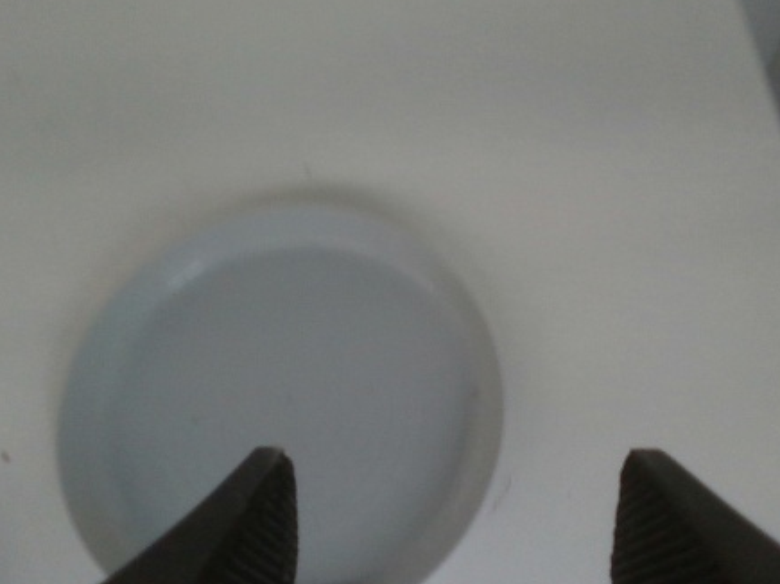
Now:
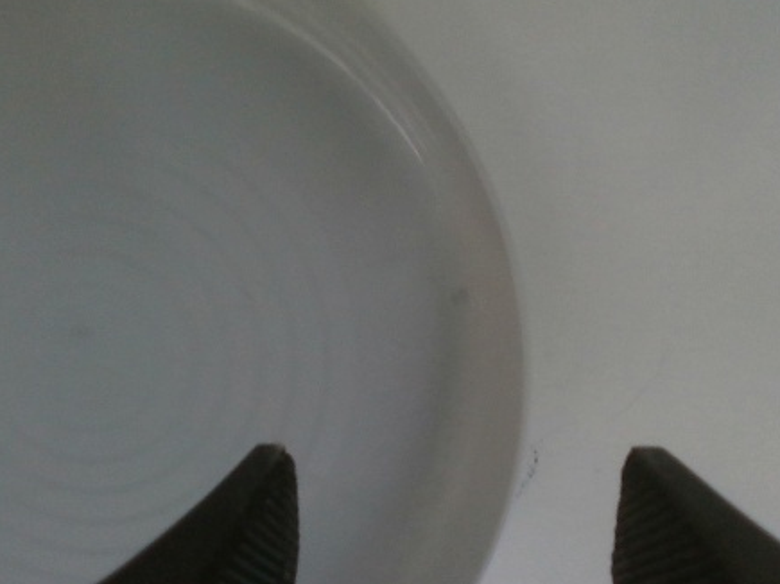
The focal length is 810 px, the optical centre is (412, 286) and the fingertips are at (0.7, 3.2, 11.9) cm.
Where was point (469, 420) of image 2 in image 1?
[475, 459]
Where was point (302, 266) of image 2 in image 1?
[399, 376]
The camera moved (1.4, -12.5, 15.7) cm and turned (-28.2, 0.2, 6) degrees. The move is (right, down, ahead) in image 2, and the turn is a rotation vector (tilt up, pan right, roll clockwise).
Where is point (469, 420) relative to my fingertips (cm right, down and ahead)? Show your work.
In image 1: (475, 459)
Lens distortion: small
Corrected for the turn = (475, 459) rotated by (28.2, -0.2, -6) degrees = (470, 45)
Parallax in y = 45 - 420 = -375 px
Pixels from centre = 45 - 286 = -241 px
Depth = (focal length × move down - pixels from centre × move ahead) / parallax = (810 × (-12.5) - (-241) × 15.7) / (-375) = (-10125 - (-3783.7)) / (-375) = -6341.3 / (-375) = 16.9 cm
Right of the camera = (x - centre x) × depth / focal length = (469 - 412) × 16.9 / 810 = 1.2 cm
Down from the camera = (y - centre y) × depth / focal length = (420 - 286) × 16.9 / 810 = 2.8 cm
From the fingertips = (right, down, depth) - fingertips = (1.2, 2.8, 16.9) - (0.7, 3.2, 11.9) = (0.5, -0.4, 5.0) cm
Is that point where the fingertips would close? no
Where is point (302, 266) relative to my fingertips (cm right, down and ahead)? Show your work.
In image 1: (399, 376)
Lens distortion: small
Corrected for the turn = (399, 376) rotated by (28.2, -0.2, -6) degrees = (383, -37)
Parallax in y = -37 - 266 = -303 px
Pixels from centre = -37 - 286 = -323 px
Depth = (focal length × move down - pixels from centre × move ahead) / parallax = (810 × (-12.5) - (-323) × 15.7) / (-303) = (-10125 - (-5071.1)) / (-303) = -5053.9 / (-303) = 16.7 cm
Right of the camera = (x - centre x) × depth / focal length = (302 - 412) × 16.7 / 810 = -2.3 cm
Down from the camera = (y - centre y) × depth / focal length = (266 - 286) × 16.7 / 810 = -0.4 cm
From the fingertips = (right, down, depth) - fingertips = (-2.3, -0.4, 16.7) - (0.7, 3.2, 11.9) = (-3.0, -3.6, 4.8) cm
Is that point where the fingertips would close? no
